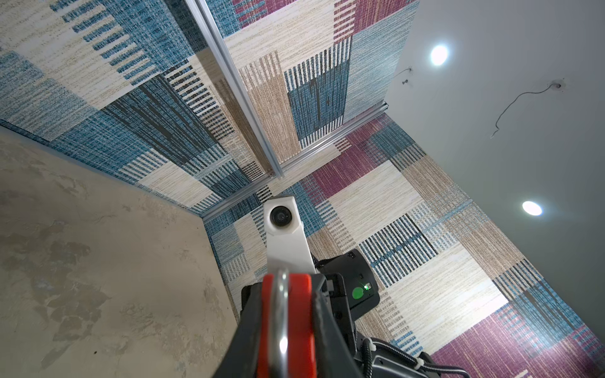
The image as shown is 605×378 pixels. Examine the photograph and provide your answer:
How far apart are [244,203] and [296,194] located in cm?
23.5

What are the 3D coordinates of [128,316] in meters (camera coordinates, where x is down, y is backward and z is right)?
(0.229, -0.386, -0.294)

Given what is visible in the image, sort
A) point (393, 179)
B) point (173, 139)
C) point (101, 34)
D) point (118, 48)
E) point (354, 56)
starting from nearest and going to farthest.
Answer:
point (101, 34) < point (118, 48) < point (173, 139) < point (354, 56) < point (393, 179)

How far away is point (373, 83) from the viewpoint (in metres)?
0.806

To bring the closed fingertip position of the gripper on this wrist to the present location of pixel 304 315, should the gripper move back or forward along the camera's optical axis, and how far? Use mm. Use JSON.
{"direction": "back", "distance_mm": 18}

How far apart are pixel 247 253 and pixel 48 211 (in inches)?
23.98

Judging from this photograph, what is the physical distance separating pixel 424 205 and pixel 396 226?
0.132 meters

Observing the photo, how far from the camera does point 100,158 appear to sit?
511 millimetres

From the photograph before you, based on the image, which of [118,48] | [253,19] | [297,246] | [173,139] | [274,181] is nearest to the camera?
[297,246]

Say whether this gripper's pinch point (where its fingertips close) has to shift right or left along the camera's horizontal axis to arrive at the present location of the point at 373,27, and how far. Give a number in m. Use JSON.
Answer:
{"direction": "right", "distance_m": 0.236}

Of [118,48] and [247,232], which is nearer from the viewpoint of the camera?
[118,48]

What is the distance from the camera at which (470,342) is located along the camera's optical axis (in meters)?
0.643

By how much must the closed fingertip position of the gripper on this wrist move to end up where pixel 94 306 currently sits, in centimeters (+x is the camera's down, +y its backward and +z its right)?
(13.8, -24.8, -31.6)

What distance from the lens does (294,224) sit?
0.697 ft

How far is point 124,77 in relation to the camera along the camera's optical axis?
41.6 centimetres

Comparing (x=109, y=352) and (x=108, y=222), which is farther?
(x=108, y=222)

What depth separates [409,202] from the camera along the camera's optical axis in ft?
2.657

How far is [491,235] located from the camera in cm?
72.5

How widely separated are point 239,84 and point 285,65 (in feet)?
0.502

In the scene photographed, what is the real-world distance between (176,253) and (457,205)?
3.150 ft

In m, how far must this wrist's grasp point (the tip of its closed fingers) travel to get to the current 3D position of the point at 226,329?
0.701

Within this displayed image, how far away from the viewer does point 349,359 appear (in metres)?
0.058

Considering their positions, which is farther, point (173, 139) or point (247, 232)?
point (247, 232)

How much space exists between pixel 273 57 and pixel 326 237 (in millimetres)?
603

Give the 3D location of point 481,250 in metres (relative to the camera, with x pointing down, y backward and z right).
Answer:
(0.214, -0.715, 0.647)

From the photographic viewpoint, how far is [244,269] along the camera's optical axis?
84.7cm

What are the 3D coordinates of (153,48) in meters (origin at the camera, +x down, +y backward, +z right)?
(-0.239, -0.404, -0.261)
